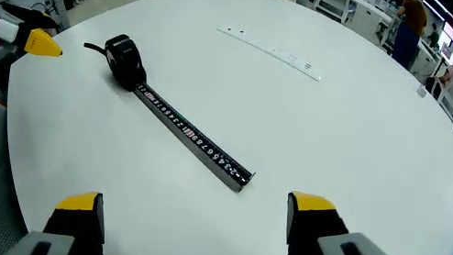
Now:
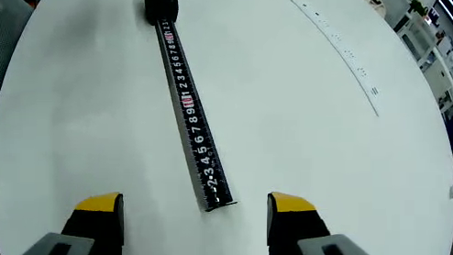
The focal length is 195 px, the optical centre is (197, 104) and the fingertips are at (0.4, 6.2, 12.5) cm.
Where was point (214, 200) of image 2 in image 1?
[242, 181]
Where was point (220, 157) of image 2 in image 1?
[229, 154]
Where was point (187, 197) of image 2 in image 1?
[222, 190]
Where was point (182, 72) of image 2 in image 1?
[174, 116]
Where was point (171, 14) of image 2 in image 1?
[141, 78]
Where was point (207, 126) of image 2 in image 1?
[210, 141]
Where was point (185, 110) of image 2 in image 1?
[191, 138]
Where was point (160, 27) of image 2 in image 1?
[138, 90]
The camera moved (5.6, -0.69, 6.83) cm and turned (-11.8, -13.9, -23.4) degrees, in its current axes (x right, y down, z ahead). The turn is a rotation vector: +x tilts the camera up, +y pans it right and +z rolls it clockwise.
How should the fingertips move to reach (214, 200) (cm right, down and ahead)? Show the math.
Match in image 1: (242, 181)
Lens distortion: small
Without the rotation = (242, 181) rotated by (11.8, 13.9, 23.4) degrees = (262, 163)
Parallax in x = 262 − 214 = 48 px
Pixels from centre = 262 − 197 = 65 px
Depth = (focal length × move right − pixels from centre × move ahead) / parallax = (195 × 5.6 − 65 × 6.83) / 48 = (1092 − 443.95) / 48 = 648.05 / 48 = 13.5 cm
Right of the camera ≈ 1.3 cm
Down from the camera ≈ 7.3 cm
From the fingertips = (right, down, depth) − fingertips = (1.3, 7.3, 13.5) − (0.4, 6.2, 12.5) = (0.9, 1.1, 1.0) cm
Between the fingers? maybe
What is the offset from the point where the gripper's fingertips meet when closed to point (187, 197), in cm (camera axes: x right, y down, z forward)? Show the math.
Match in image 1: (222, 190)
Lens distortion: small
Without the rotation = (222, 190) rotated by (11.8, 13.9, 23.4) degrees = (240, 161)
Parallax in x = 240 − 187 = 53 px
Pixels from centre = 240 − 197 = 43 px
Depth = (focal length × move right − pixels from centre × move ahead) / parallax = (195 × 5.6 − 43 × 6.83) / 53 = (1092 − 293.69) / 53 = 798.31 / 53 = 15.1 cm
Right of the camera ≈ -0.8 cm
Down from the camera ≈ 7.9 cm
From the fingertips = (right, down, depth) − fingertips = (-0.8, 7.9, 15.1) − (0.4, 6.2, 12.5) = (-1.2, 1.7, 2.6) cm
Between the fingers? no
